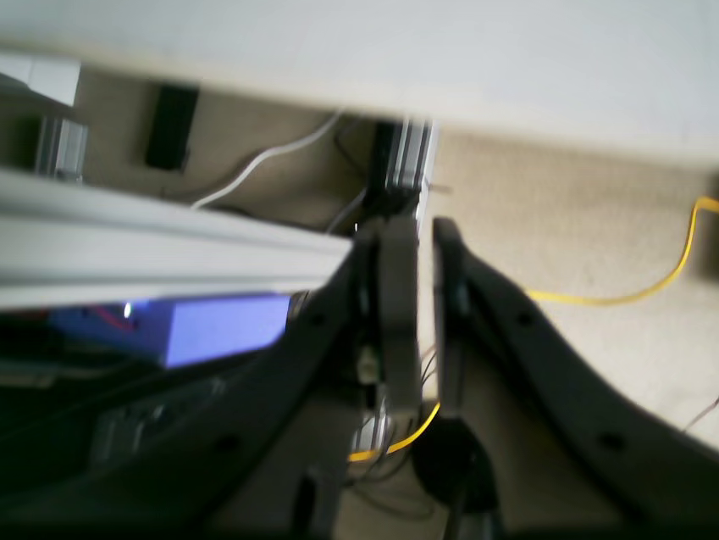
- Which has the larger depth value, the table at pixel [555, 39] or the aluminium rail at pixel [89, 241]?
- the aluminium rail
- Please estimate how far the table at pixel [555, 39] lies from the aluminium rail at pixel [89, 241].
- 21.0 cm
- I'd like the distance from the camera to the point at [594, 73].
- 12.5 cm
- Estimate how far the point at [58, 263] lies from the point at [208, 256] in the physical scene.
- 9.3 cm
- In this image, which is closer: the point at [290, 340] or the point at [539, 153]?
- the point at [290, 340]
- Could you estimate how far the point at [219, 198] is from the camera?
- 102.8 cm
